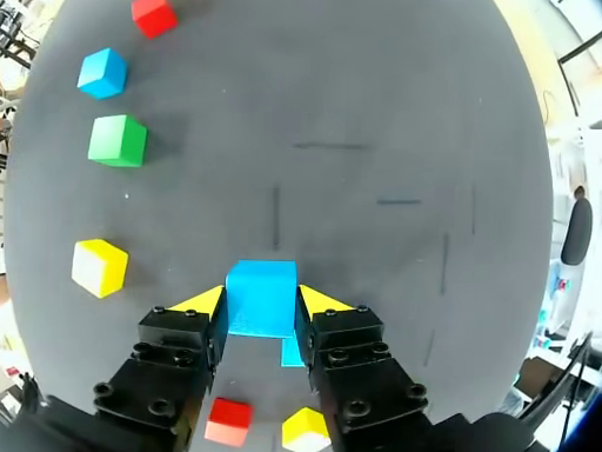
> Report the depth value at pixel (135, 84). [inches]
5.6 inches.
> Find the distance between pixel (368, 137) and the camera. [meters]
0.161 meters.
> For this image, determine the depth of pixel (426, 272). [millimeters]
171 millimeters.
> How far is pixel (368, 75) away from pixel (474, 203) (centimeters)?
13.4 centimeters.
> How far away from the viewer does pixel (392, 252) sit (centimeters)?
16.7 centimeters.
